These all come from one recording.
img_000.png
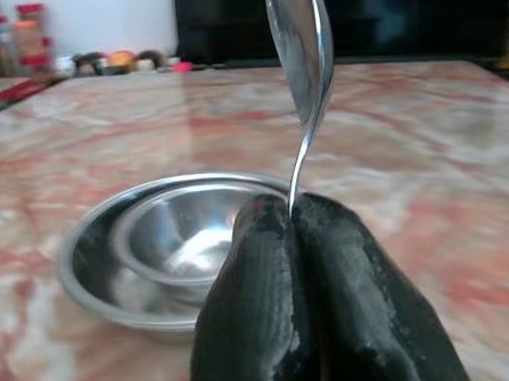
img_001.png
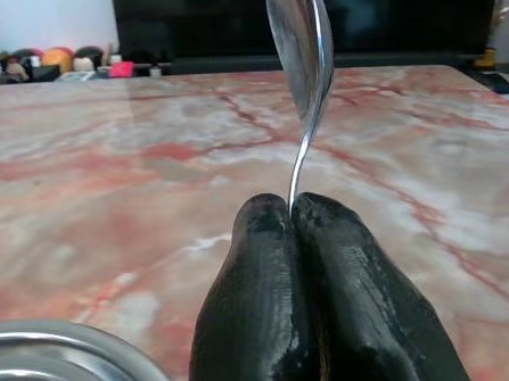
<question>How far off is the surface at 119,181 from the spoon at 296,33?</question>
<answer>Around 333 mm.</answer>
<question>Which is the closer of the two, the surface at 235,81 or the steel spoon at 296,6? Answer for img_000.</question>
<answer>The steel spoon at 296,6 is the nearer one.</answer>
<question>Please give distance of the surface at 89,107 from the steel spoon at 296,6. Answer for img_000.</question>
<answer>Around 726 mm, point to point.</answer>
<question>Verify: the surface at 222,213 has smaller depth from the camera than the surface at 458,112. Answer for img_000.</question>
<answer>yes</answer>
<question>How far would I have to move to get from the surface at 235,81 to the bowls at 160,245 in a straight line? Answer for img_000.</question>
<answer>roughly 613 mm</answer>
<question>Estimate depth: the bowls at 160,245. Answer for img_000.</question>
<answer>Around 312 mm.</answer>
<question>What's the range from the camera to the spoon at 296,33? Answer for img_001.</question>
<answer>Approximately 120 mm.</answer>
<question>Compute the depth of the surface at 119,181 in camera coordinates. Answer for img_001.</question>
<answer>Somewhere near 422 mm.</answer>
